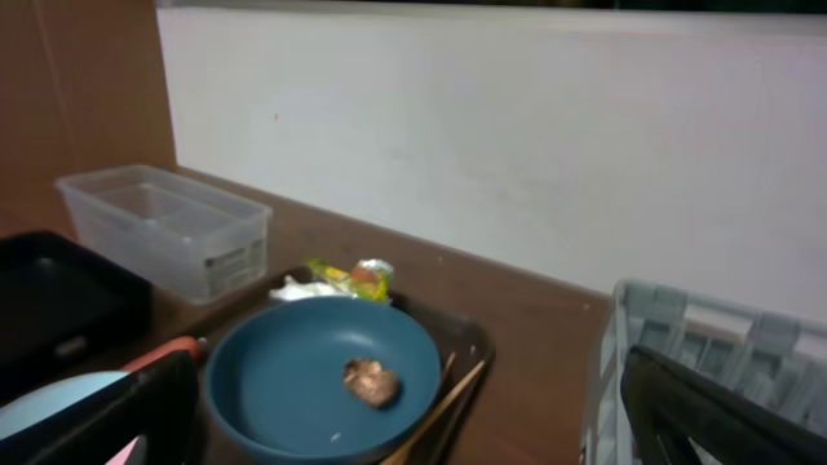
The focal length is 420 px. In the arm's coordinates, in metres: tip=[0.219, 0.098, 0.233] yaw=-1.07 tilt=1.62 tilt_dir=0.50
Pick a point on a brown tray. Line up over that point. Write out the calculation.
Brown tray: at (458, 335)
Going straight down, the gripper lands: below the picture
Gap right in the picture ≈ 0.065 m
Gap up in the picture ≈ 0.343 m
Picture right, in the arm's axes = (cos(yaw), sin(yaw)) = (cos(-1.07), sin(-1.07)) = (0.480, -0.877)
Picture up, in the arm's axes = (-sin(yaw), cos(yaw)) = (0.877, 0.480)
Move = gap right · picture right + gap up · picture up = 0.065 · (0.480, -0.877) + 0.343 · (0.877, 0.480) = (0.332, 0.108) m
Goal = tip + move = (0.219, 0.098) + (0.332, 0.108) = (0.551, 0.206) m
Length of the move = √(0.332² + 0.108²) = 0.349 m
Lined up to begin with (within 0.02 m)? 0.349 ≥ 0.02, so no
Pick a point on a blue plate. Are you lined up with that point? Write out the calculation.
Blue plate: at (282, 406)
Going straight down, the gripper lands: below the picture
Gap right in the picture ≈ -0.107 m
Gap up in the picture ≈ 0.215 m
Picture right, in the arm's axes = (cos(yaw), sin(yaw)) = (cos(-1.07), sin(-1.07)) = (0.480, -0.877)
Picture up, in the arm's axes = (-sin(yaw), cos(yaw)) = (0.877, 0.480)
Move = gap right · picture right + gap up · picture up = -0.107 · (0.480, -0.877) + 0.215 · (0.877, 0.480) = (0.137, 0.197) m
Goal = tip + move = (0.219, 0.098) + (0.137, 0.197) = (0.356, 0.295) m
Length of the move = √(0.137² + 0.197²) = 0.240 m
Lined up (within 0.02 m)? 0.240 ≥ 0.02, so no
